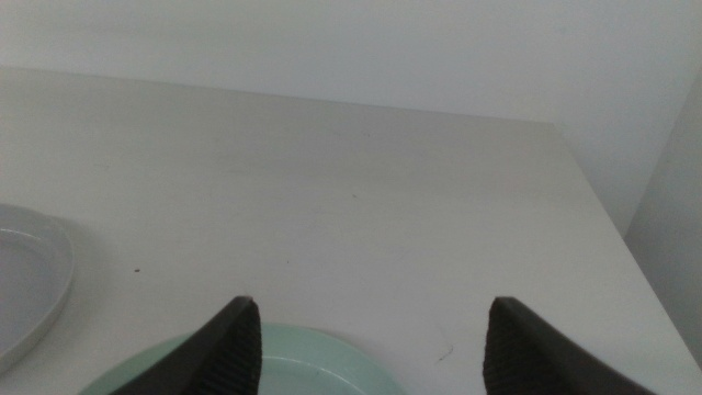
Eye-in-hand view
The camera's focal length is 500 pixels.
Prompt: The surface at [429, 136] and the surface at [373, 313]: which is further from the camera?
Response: the surface at [429, 136]

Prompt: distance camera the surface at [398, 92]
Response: 62.5cm

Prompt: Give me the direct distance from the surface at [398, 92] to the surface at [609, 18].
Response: 24.8cm

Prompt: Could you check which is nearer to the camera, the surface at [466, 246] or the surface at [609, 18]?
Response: the surface at [466, 246]

